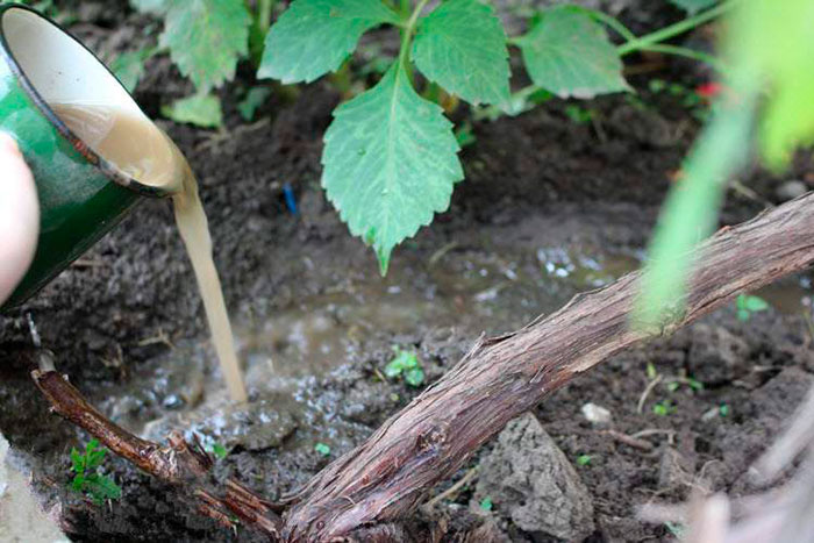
Point (44, 329) sits 64.7 cm from the camera.
Measured from the camera, the blurred green leaf at (694, 208) is 32.5 cm away.
From the blurred green leaf at (694, 208) to the pouring liquid stream at (187, 206) it is 31.8 cm.
The serrated green leaf at (390, 163) lies at roughly 58.6 cm from the camera.
In camera coordinates, the small green sprout at (92, 474) has a depth of 55.3 cm.
The camera sees the pouring liquid stream at (187, 206) at a depth of 58.7 cm.
The estimated depth of point (205, 98) from the camera is 75.0 cm.
